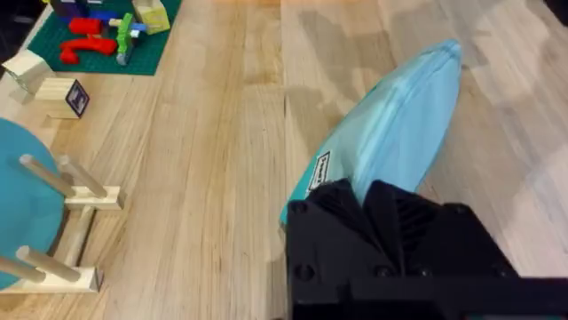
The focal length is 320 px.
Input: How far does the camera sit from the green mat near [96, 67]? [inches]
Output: 14.5 inches
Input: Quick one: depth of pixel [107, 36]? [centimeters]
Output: 38.2 centimeters
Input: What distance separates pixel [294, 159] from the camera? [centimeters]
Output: 31.0 centimeters
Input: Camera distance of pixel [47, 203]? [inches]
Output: 9.8 inches
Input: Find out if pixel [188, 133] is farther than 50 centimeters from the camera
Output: No
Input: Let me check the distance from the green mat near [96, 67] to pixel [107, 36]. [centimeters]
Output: 4.3 centimeters
